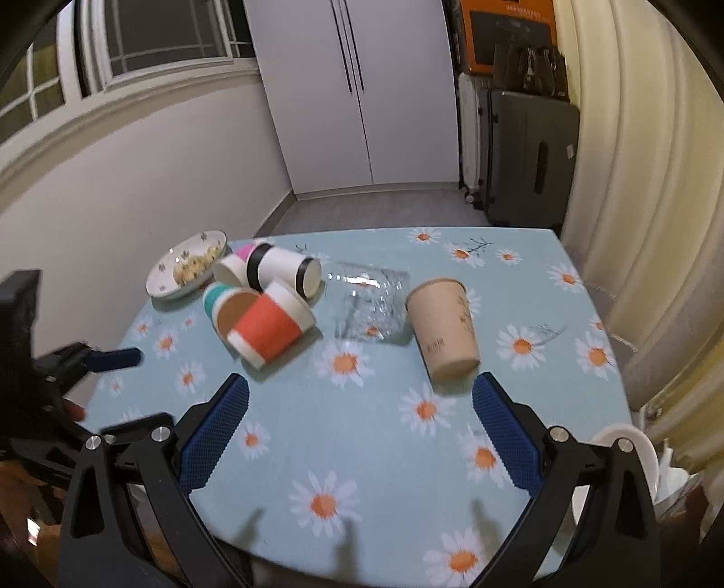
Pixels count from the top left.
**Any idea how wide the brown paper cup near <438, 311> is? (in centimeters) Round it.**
approximately 6 cm

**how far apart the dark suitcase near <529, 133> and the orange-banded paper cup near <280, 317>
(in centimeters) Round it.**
approximately 103 cm

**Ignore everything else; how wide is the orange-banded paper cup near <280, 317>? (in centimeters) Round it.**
approximately 6 cm

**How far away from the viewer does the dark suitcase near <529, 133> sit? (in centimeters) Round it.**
approximately 73 cm

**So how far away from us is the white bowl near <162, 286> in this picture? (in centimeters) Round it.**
approximately 48 cm

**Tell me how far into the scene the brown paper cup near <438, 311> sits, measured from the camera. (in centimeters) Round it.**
approximately 26 cm

